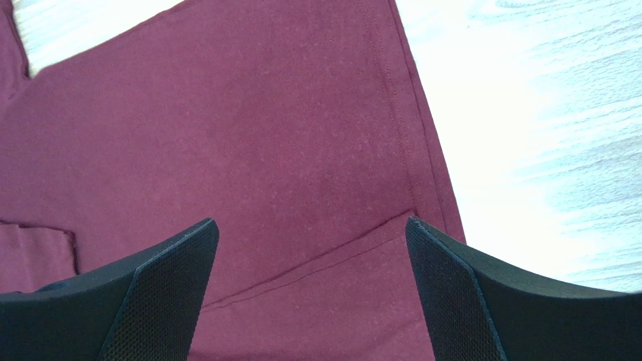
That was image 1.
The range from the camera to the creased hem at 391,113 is 25 centimeters.
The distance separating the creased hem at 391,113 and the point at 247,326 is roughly 23 centimeters.
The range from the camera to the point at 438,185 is 25 centimeters.
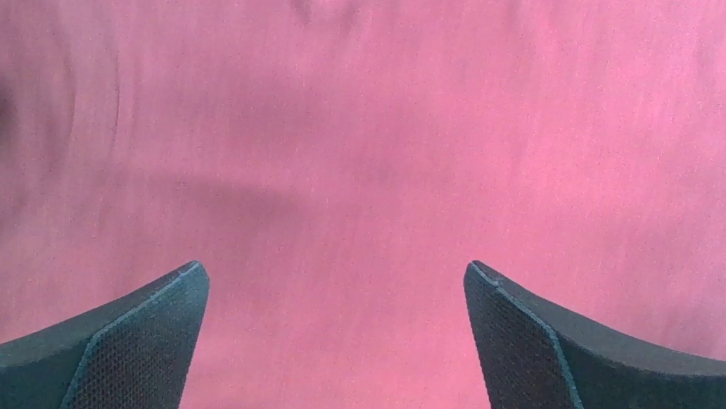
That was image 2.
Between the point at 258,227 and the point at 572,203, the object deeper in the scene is the point at 572,203.
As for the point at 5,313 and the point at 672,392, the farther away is the point at 5,313.
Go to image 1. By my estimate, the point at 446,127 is 24 centimeters from the camera.
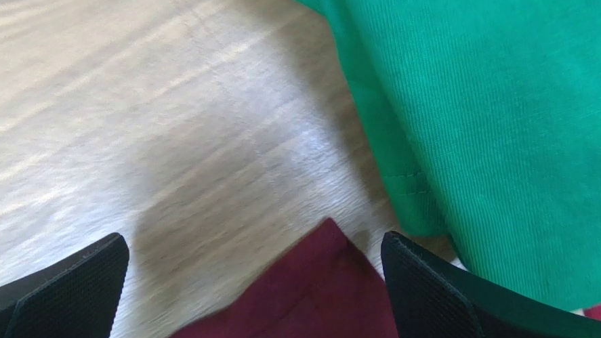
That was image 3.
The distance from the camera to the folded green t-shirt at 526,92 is 11 centimeters.
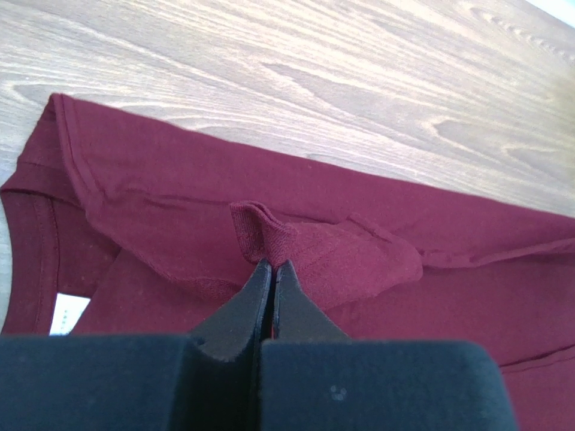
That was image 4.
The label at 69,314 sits 25 centimeters from the camera.
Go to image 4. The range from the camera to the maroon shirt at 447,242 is 37 centimeters.
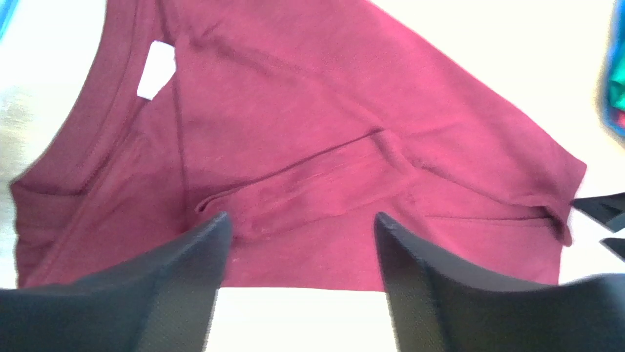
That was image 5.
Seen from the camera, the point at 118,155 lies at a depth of 19 centimeters.
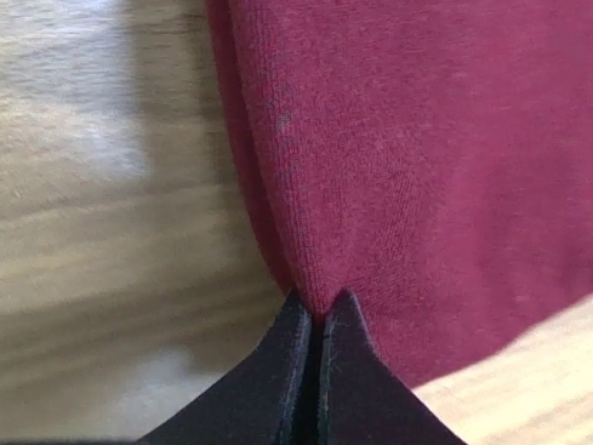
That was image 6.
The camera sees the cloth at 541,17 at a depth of 18 centimeters.
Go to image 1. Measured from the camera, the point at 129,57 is 30 centimeters away.
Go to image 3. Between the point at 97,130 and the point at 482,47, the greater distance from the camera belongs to the point at 97,130.
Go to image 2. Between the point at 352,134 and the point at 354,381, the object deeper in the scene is the point at 354,381.
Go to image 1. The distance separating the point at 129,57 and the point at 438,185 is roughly 30 centimeters.
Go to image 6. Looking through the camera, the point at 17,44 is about 14 centimeters away.
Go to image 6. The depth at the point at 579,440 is 24 centimeters.
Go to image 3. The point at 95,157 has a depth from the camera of 16 centimeters.
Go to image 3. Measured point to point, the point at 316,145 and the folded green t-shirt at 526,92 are 7 centimeters apart.
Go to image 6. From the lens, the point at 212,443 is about 8 centimeters away.
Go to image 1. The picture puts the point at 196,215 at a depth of 30 centimeters.
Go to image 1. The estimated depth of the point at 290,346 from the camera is 29 centimeters.
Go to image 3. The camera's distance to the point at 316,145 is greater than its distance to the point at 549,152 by 5 centimeters.
